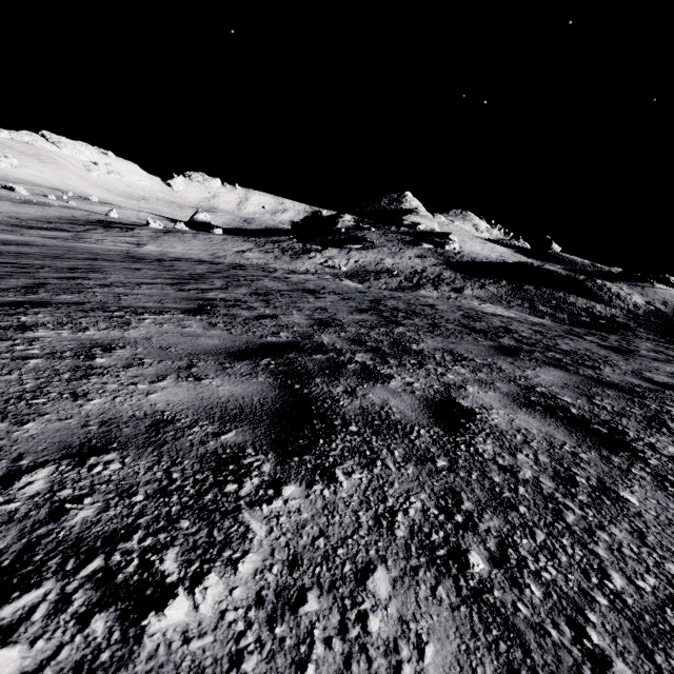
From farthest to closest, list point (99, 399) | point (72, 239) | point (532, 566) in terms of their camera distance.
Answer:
point (72, 239)
point (99, 399)
point (532, 566)

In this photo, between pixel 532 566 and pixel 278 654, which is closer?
pixel 278 654

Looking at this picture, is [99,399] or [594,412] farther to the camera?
[594,412]

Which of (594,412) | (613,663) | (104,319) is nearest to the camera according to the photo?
(613,663)

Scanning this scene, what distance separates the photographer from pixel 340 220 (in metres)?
64.4

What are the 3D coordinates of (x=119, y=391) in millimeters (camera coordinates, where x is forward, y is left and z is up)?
(1918, 1238, -309)

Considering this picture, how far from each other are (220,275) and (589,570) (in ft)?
45.7

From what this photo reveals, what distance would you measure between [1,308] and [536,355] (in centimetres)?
718

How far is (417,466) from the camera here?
5.44 ft

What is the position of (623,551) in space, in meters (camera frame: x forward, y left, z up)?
(1.25, -1.07, -0.80)

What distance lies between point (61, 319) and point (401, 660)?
3.95m

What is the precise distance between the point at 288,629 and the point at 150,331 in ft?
11.0

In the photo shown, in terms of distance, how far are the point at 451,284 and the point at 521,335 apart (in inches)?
827

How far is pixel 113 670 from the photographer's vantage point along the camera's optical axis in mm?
653

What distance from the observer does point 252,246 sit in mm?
33406

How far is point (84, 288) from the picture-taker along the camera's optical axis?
629cm

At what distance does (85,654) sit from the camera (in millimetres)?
670

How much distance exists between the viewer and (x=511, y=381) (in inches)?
142

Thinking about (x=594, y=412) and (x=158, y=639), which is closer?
(x=158, y=639)

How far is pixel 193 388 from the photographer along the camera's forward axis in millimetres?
2160

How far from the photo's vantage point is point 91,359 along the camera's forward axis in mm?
2348

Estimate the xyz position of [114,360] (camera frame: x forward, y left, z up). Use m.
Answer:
(2.41, 1.59, -0.17)

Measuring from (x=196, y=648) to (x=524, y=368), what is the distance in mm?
4653
